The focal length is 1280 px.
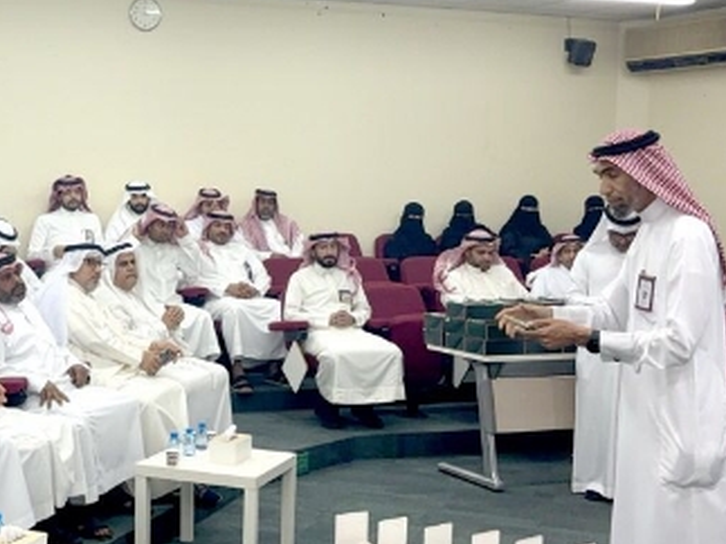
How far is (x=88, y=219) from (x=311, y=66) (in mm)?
2682

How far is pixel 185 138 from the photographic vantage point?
36.7 feet

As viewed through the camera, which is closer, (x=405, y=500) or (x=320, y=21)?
(x=405, y=500)

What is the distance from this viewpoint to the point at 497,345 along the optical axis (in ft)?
23.3

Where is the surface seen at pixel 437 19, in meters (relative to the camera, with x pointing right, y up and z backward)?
(0.69, 2.41, -12.37)

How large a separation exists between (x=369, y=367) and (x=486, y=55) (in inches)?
215

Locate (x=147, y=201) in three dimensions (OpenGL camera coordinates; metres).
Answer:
(-1.78, 0.59, -10.43)

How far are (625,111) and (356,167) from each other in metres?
3.01

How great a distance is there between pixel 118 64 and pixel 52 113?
0.74 m

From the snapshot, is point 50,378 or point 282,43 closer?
point 50,378

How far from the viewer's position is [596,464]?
7.20 meters

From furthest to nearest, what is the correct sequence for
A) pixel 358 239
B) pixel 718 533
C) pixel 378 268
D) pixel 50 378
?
pixel 358 239
pixel 378 268
pixel 50 378
pixel 718 533

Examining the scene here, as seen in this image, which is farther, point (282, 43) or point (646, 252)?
point (282, 43)

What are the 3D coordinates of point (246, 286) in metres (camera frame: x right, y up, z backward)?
(-0.83, -0.10, -9.05)

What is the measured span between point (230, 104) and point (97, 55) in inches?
52.1

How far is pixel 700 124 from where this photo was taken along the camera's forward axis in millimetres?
12562

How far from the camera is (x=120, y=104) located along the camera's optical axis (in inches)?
427

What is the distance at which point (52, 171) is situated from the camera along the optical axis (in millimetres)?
10572

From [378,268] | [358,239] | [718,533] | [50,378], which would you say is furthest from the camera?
[358,239]

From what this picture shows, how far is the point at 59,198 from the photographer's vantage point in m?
10.2

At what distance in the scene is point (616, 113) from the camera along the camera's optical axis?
13376 mm

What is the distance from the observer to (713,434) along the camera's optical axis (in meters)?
3.81

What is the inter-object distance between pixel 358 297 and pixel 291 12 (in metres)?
3.88
